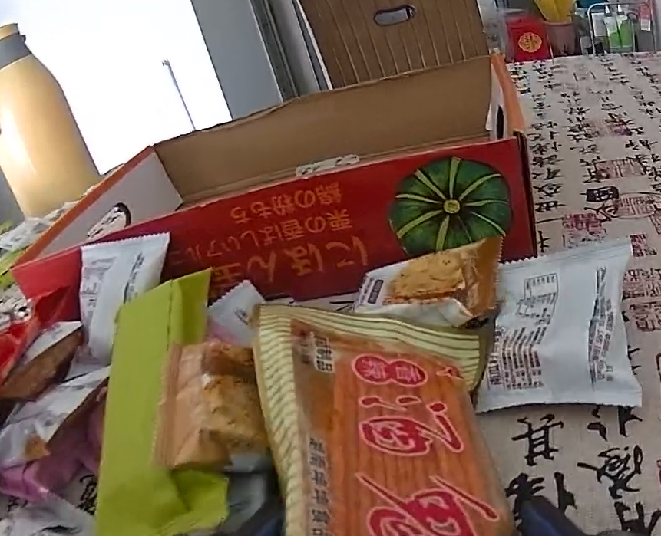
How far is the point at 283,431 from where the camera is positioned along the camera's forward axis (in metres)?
0.14

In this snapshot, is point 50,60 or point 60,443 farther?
point 50,60

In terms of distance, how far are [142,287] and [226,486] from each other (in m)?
0.15

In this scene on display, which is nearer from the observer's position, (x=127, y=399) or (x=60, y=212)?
(x=127, y=399)

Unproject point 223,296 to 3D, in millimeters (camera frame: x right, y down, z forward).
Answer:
(-55, 13, 290)

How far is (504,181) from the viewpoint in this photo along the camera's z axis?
0.820 ft

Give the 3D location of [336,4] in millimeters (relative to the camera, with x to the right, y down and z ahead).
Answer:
(-4, -608, 1214)

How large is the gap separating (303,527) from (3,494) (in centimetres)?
22.8

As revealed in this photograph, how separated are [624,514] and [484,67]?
37.3cm

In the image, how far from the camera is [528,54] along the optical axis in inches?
70.71

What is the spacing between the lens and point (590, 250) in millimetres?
227

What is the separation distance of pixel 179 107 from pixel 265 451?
304.2cm

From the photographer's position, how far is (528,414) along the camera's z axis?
191 mm

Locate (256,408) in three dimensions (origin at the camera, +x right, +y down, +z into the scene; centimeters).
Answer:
(-2.4, 4.4, 17.8)

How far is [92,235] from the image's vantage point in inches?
16.75

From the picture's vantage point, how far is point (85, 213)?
42.5 cm

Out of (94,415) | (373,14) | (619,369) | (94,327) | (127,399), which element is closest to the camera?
(619,369)

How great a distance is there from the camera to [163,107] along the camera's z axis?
2962 mm

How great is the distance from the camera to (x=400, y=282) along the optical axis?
0.27 metres

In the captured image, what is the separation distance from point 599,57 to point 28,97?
0.78 m

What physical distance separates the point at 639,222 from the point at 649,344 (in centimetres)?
10.7

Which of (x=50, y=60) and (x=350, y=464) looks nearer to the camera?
(x=350, y=464)

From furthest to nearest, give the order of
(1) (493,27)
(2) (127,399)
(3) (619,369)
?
1. (1) (493,27)
2. (2) (127,399)
3. (3) (619,369)
